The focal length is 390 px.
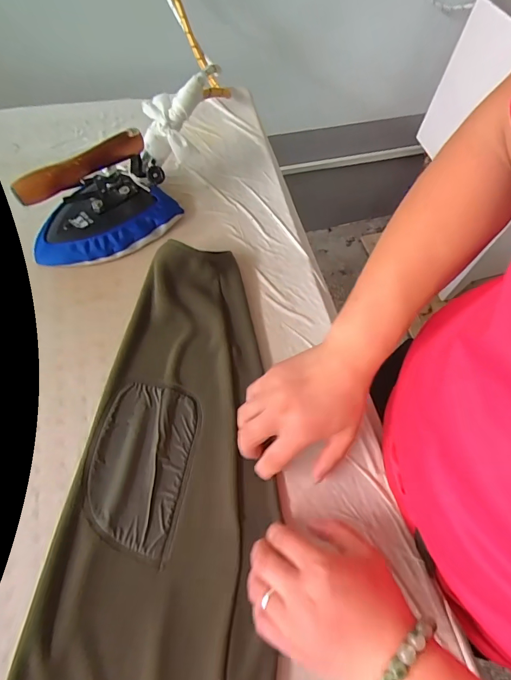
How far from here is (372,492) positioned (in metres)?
0.412

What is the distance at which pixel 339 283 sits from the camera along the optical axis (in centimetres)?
163.3

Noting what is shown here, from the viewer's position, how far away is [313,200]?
154.1 cm

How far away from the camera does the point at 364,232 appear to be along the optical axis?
1766 millimetres

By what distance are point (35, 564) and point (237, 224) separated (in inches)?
18.72

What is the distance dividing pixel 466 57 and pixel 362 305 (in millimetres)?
1133

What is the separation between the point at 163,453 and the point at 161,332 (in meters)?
0.147

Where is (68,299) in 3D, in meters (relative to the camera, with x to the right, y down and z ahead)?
(-0.243, -0.053, 0.510)

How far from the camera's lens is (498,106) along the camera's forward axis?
0.955 feet

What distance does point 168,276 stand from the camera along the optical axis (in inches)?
18.94

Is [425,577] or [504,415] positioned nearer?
[504,415]

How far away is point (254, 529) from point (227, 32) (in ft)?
3.641

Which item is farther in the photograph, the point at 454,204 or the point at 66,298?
the point at 66,298

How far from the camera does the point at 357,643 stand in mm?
287

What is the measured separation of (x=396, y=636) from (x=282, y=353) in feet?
0.960

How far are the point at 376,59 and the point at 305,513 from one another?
1237 mm

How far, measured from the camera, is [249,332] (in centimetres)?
49.3

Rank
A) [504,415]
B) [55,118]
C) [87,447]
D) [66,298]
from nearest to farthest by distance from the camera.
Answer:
[504,415], [87,447], [66,298], [55,118]

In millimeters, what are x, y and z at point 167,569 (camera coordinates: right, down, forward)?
(-83, 216, 370)

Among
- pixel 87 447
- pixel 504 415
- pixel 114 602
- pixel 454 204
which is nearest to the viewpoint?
pixel 504 415

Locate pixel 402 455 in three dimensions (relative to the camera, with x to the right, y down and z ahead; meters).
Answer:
(0.138, 0.109, 0.365)

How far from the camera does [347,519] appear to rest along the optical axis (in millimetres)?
401

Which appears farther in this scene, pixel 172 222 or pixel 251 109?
pixel 251 109
